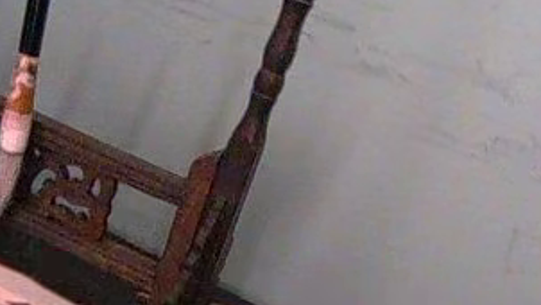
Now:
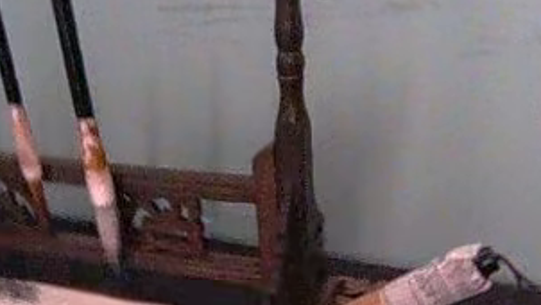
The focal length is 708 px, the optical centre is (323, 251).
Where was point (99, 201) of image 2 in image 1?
[7, 146]
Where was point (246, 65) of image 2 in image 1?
[198, 66]
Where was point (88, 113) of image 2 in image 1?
[33, 52]
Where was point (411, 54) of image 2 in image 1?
[363, 117]
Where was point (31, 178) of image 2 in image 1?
out of view
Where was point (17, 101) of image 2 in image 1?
out of view
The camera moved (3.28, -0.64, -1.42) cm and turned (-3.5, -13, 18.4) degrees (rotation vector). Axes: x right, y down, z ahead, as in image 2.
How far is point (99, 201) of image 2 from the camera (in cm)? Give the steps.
Same point in image 1: (7, 146)
Lens distortion: small
Corrected for the turn = (7, 146) rotated by (3.5, 13, -18.4) degrees = (159, 185)
Shift in x = 159 − 99 = 60 px
Pixels from centre = 159 − 323 = -164 px
Depth = (focal length × move right − pixels from centre × move ahead) / shift = (708 × 3.28 − (-164) × (-1.42)) / 60 = (2322.24 − 232.88) / 60 = 2089.36 / 60 = 34.8 cm
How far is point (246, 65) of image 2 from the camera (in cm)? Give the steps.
Same point in image 1: (198, 66)
Lens distortion: small
Corrected for the turn = (198, 66) rotated by (3.5, 13, -18.4) degrees = (298, 48)
Shift in x = 298 − 246 = 52 px
Pixels from centre = 298 − 323 = -25 px
Depth = (focal length × move right − pixels from centre × move ahead) / shift = (708 × 3.28 − (-25) × (-1.42)) / 52 = (2322.24 − 35.5) / 52 = 2286.74 / 52 = 44.0 cm
